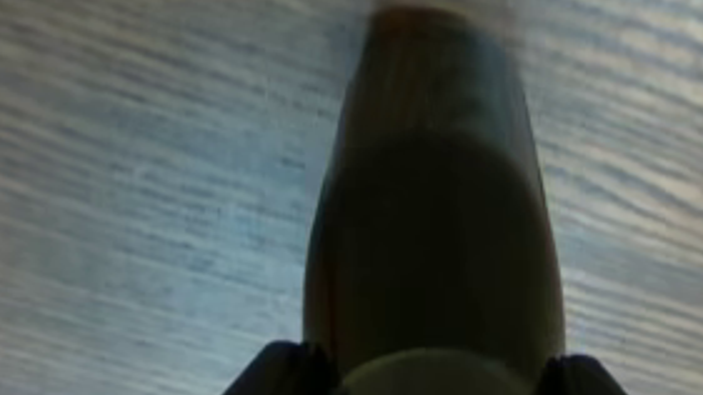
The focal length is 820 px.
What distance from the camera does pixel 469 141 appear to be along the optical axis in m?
0.110

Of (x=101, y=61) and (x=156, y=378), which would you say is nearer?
(x=101, y=61)

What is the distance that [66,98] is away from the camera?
0.541 feet

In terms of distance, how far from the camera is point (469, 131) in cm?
11.4

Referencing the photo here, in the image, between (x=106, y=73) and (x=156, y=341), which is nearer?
(x=106, y=73)

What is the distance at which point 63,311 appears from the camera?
193 millimetres

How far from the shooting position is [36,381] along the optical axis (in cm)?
20.5

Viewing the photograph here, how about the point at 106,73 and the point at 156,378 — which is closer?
the point at 106,73

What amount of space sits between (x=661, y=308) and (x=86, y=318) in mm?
129

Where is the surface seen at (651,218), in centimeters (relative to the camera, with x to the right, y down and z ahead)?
(6.3, 0.5, 16.7)

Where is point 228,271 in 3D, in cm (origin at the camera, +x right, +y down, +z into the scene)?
(-2.6, 1.6, 18.4)

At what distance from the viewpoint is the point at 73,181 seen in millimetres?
175

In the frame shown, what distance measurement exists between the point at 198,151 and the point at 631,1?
0.296ft

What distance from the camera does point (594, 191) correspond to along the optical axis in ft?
0.542

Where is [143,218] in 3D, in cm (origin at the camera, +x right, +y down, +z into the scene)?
(-4.3, 0.4, 17.8)

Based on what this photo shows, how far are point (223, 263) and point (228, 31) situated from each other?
0.054 metres

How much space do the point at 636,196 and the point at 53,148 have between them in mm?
120

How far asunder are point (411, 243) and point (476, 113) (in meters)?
0.034

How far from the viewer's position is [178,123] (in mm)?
166

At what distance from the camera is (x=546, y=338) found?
92 mm

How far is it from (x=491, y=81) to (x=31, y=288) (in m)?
0.115
